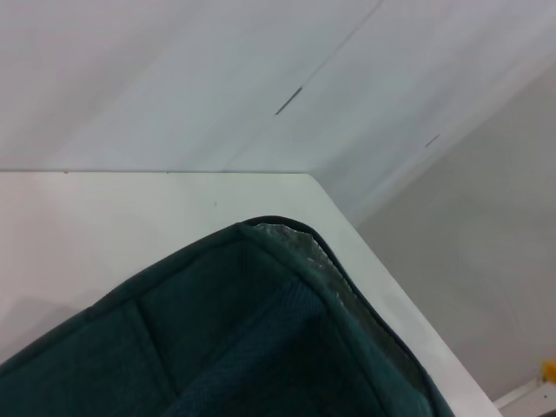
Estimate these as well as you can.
the spot at pixel [439, 51] depth:
78 cm
more distant: the spot at pixel [53, 111] or the spot at pixel [140, 188]:
the spot at pixel [140, 188]
more distant: the spot at pixel [474, 109] or the spot at pixel [529, 162]:
the spot at pixel [529, 162]
farther target (the spot at pixel [49, 14], the spot at pixel [540, 263]):
the spot at pixel [540, 263]
